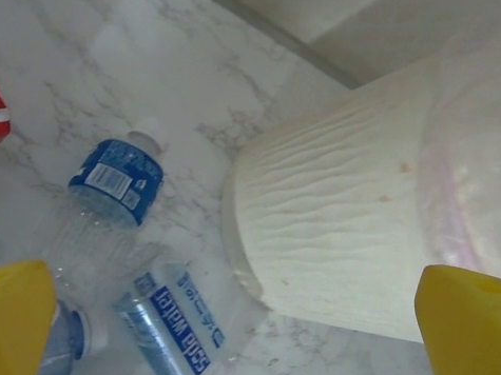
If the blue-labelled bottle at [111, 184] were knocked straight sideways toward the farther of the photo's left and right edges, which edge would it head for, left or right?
Right.

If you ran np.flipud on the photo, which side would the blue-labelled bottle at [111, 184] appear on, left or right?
Left.

